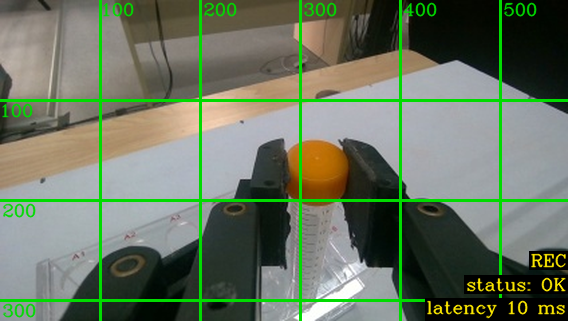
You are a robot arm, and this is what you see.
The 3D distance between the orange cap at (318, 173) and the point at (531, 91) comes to 1158 millimetres.
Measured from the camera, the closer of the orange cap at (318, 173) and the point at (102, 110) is the orange cap at (318, 173).
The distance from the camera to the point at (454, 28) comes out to 1098 millimetres.
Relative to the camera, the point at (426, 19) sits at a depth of 1205 millimetres.
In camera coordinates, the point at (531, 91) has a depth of 915 millimetres.
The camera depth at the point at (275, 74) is 1776 millimetres.
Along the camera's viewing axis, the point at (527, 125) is 365 millimetres out.
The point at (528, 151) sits 327 millimetres from the camera.
